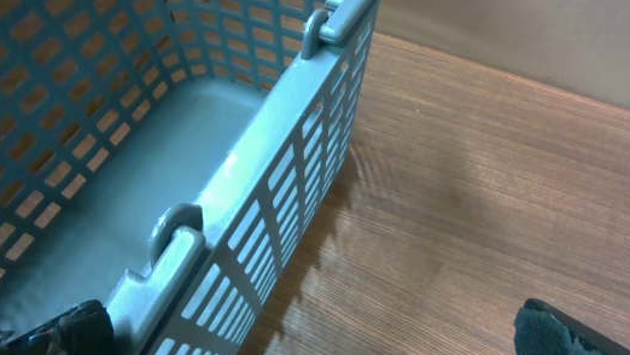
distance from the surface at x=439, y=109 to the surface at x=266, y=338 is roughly 33 centimeters
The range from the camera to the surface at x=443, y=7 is 49 centimeters.
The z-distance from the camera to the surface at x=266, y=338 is 36 centimeters.
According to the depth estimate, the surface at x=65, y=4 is 33 centimeters from the camera.
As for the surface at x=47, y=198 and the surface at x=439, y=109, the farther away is the surface at x=439, y=109.
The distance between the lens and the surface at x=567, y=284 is 37 centimeters.
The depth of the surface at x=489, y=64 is 52 centimeters.
